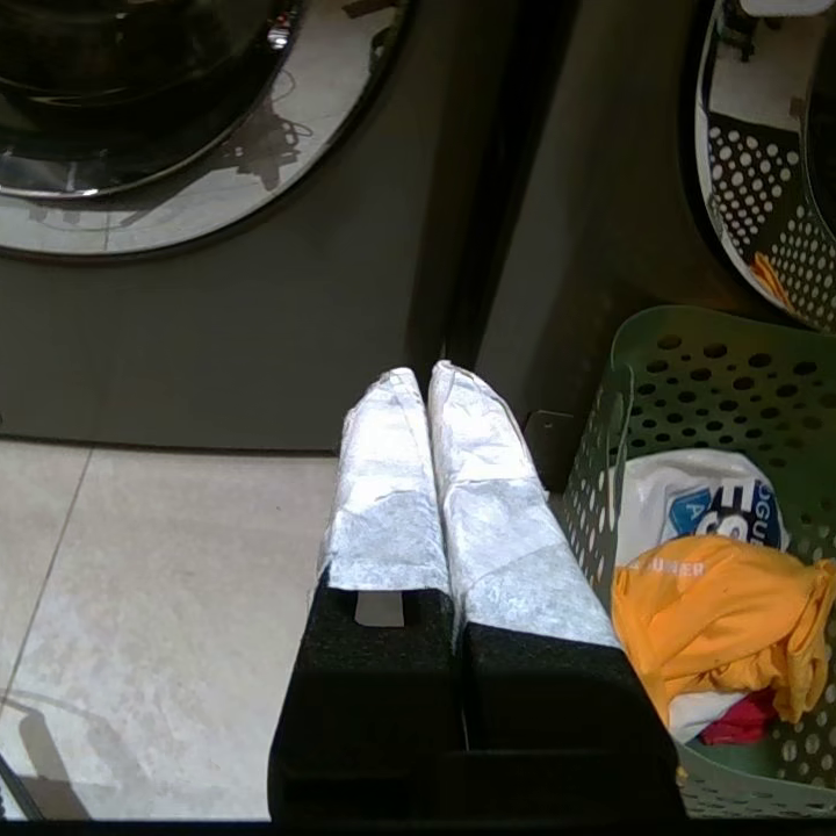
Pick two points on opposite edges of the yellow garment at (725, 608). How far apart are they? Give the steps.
Physical size ≈ 13.0 cm
Opposite edges: (725, 538), (725, 691)
Apparent size = 691 − 538 = 153 px
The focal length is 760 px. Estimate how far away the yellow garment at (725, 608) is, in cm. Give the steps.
Distance from the camera = focal length × physical size ÷ apparent size = 760 × 13.0 ÷ 153 = 64.6 cm
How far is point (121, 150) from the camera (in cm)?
57.7
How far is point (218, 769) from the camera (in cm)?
66.7
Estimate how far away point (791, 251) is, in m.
0.57
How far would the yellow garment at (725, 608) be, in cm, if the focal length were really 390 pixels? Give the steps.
Distance from the camera = focal length × physical size ÷ apparent size = 390 × 13.0 ÷ 153 = 33.1 cm
